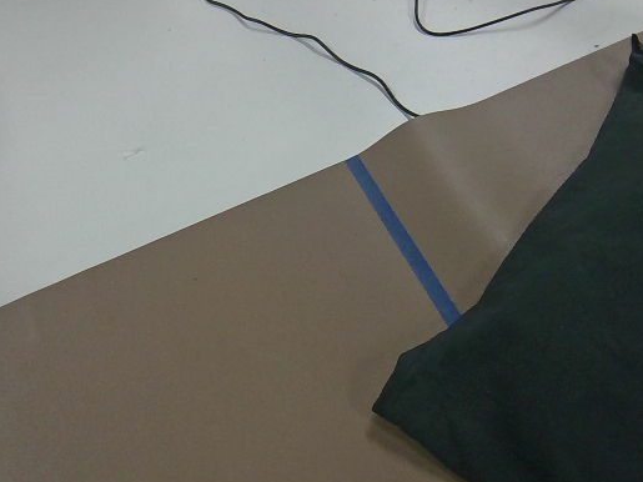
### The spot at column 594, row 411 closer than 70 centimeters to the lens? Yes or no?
Yes.

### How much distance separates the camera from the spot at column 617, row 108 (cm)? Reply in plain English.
The camera is separated from the spot at column 617, row 108 by 39.8 centimeters.

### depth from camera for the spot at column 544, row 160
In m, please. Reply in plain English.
The z-distance from the camera to the spot at column 544, row 160 is 0.384 meters.

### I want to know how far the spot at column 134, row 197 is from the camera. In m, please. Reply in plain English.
From where the picture was taken, the spot at column 134, row 197 is about 0.550 meters away.

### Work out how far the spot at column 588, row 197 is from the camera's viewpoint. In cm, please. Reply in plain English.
Measured from the camera, the spot at column 588, row 197 is 35.7 centimeters away.

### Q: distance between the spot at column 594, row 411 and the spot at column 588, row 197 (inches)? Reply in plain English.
The estimated distance from the spot at column 588, row 197 to the spot at column 594, row 411 is 5.3 inches.

